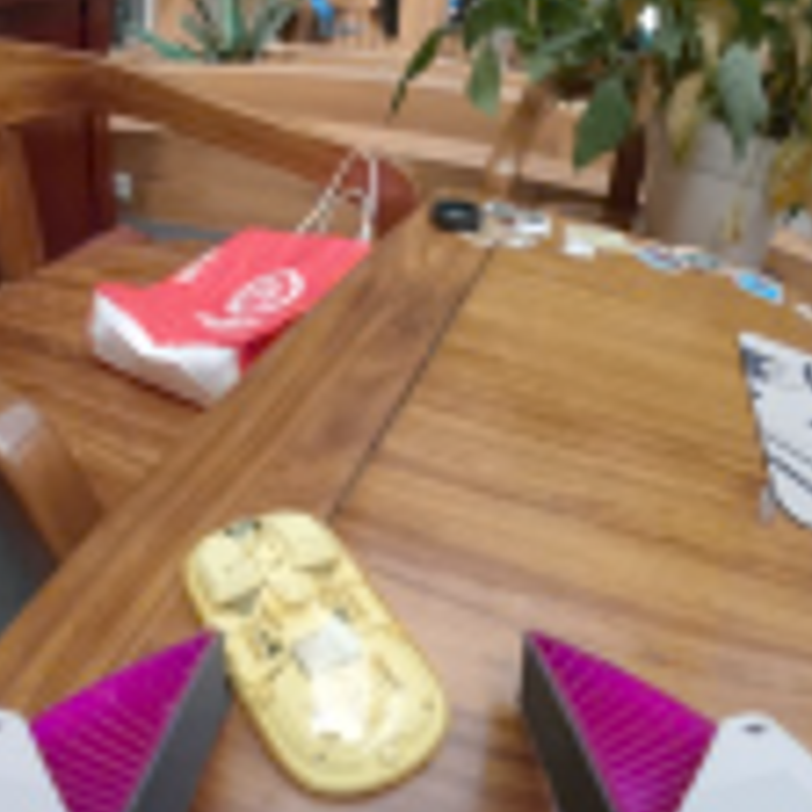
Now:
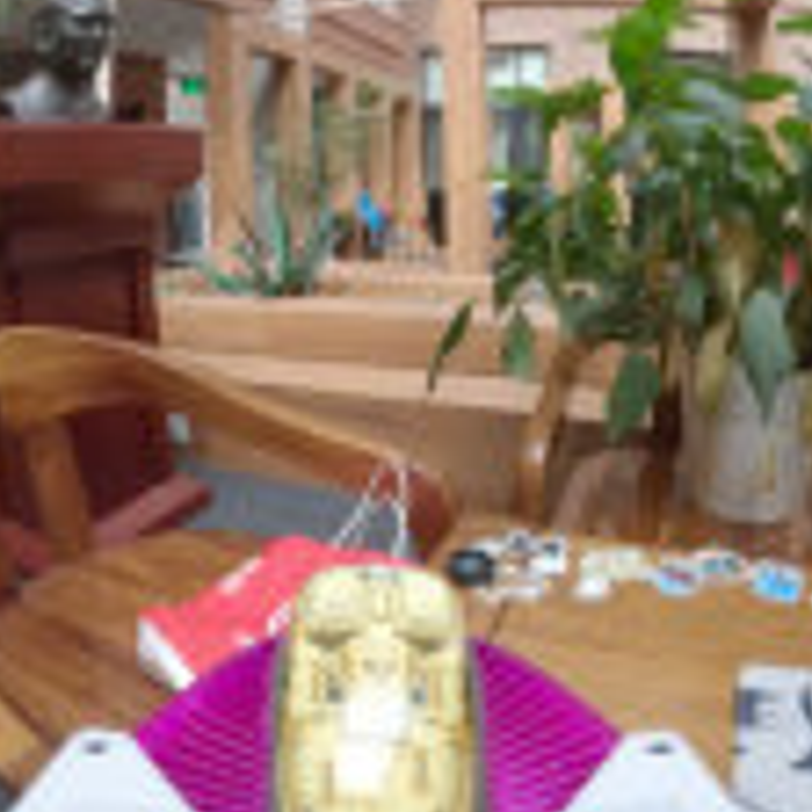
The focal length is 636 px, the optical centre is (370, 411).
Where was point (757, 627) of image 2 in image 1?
[748, 310]
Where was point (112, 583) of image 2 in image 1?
[59, 290]
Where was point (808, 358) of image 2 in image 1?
[778, 129]
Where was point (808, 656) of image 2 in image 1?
[802, 343]
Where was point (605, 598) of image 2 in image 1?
[593, 259]
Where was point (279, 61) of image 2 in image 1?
out of view
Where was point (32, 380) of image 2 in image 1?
out of view
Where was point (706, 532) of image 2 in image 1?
hidden
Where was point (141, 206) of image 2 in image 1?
out of view
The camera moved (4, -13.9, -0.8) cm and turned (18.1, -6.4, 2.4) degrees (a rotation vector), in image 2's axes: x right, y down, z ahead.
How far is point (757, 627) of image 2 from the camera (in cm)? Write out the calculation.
In image 1: (748, 310)
Lens distortion: too large to triangulate
Depth ≈ 44.0 cm
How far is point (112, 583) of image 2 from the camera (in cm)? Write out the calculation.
In image 1: (59, 290)
Lens distortion: too large to triangulate
Depth ≈ 84.8 cm
